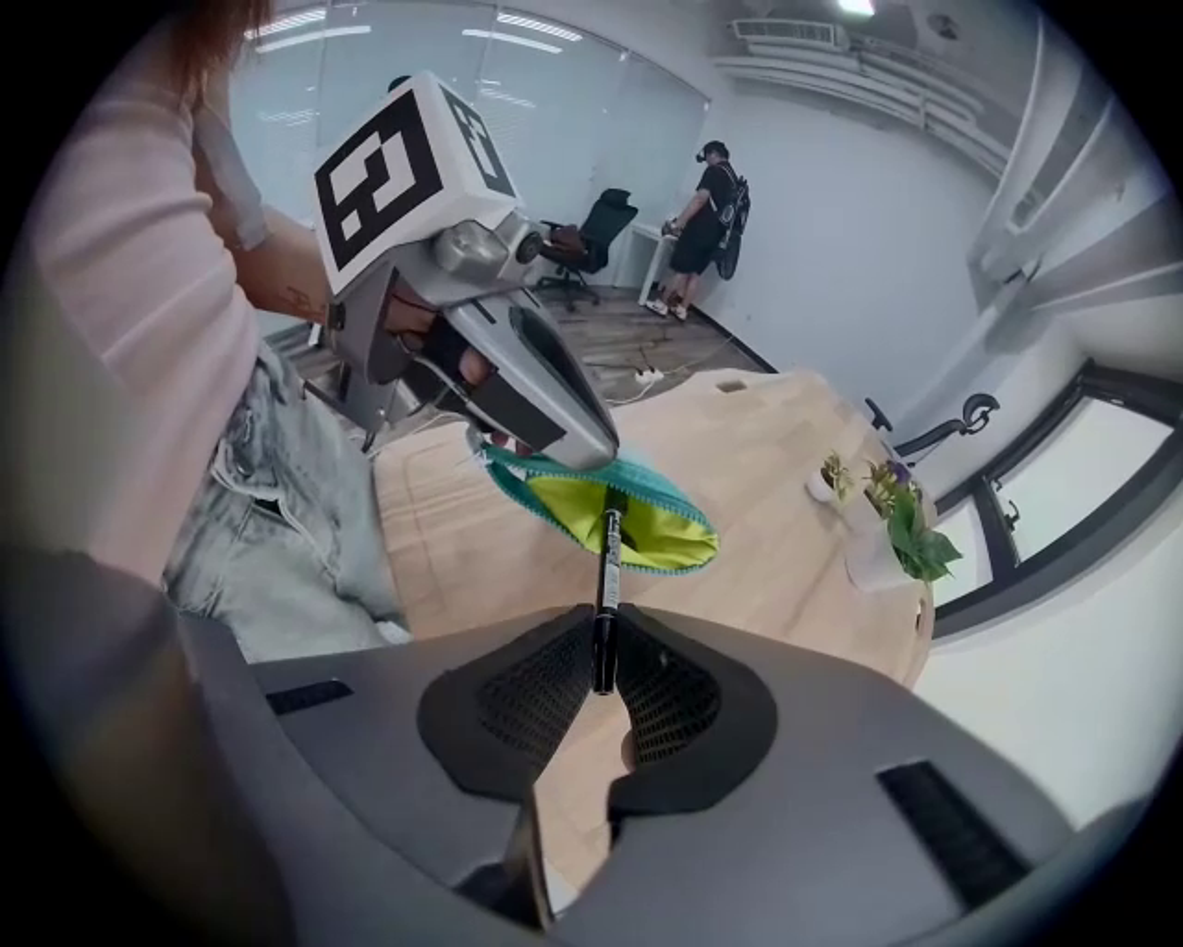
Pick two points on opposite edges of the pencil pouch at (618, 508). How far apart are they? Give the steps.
Actual size ≈ 15.0 cm
Endpoints: (481, 446), (716, 554)
Size in pixels = √((716 - 481)² + (554 - 446)²) = 259 px
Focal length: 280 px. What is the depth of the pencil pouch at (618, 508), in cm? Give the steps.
Depth = focal length · actual size / size in pixels = 280 · 15.0 / 259 = 16.2 cm
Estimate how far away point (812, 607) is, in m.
0.310
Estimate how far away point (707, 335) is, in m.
2.787
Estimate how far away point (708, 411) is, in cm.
51.3
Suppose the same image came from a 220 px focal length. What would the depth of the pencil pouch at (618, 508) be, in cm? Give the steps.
Depth = focal length · actual size / size in pixels = 220 · 15.0 / 259 = 12.7 cm
